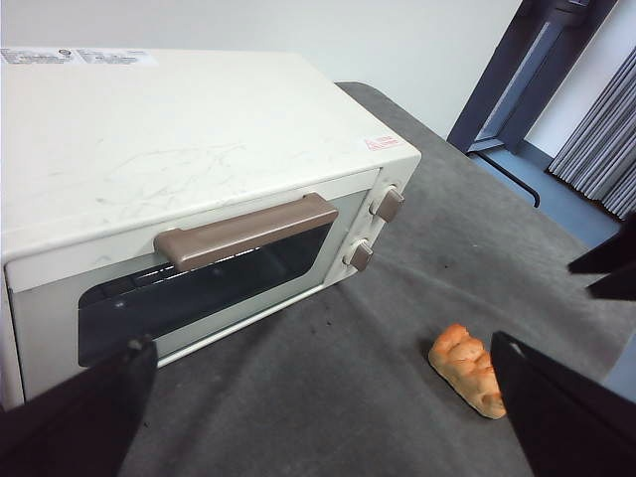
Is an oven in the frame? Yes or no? Yes
